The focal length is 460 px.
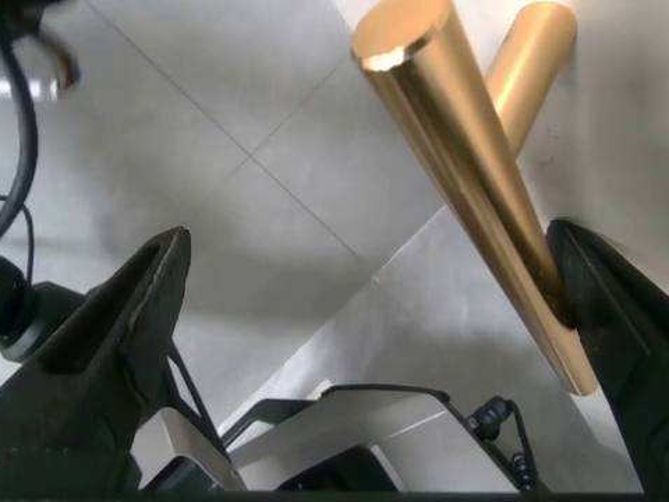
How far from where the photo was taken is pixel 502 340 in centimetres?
71.9

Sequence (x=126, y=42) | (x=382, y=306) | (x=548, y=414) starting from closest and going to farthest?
(x=126, y=42)
(x=548, y=414)
(x=382, y=306)

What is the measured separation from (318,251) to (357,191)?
0.126m

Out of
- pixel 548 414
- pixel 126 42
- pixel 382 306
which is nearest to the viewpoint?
pixel 126 42

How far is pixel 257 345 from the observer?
34.86 inches

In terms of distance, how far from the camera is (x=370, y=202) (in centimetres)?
74.6

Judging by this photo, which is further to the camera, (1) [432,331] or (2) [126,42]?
(1) [432,331]

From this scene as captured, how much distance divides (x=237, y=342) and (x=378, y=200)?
379mm

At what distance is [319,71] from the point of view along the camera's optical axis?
1.877 ft

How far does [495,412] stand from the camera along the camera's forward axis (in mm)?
677

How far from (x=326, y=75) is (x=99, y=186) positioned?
1.032 feet

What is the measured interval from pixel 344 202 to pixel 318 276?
0.157 metres

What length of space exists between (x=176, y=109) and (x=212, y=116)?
1.67 inches

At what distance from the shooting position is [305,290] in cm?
82.9

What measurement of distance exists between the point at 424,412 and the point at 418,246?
313 mm

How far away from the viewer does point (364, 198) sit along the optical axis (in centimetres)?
73.4

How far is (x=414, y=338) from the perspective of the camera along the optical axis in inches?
32.06

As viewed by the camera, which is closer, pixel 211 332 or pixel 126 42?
pixel 126 42

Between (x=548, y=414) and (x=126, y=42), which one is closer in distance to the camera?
(x=126, y=42)

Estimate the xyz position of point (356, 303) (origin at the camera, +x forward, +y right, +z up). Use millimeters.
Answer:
(901, 42, -102)

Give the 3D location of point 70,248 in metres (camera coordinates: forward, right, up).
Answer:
(0.621, -0.359, 0.003)

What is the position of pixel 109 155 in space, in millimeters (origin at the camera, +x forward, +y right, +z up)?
(541, -266, 113)

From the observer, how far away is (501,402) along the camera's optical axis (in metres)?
0.679
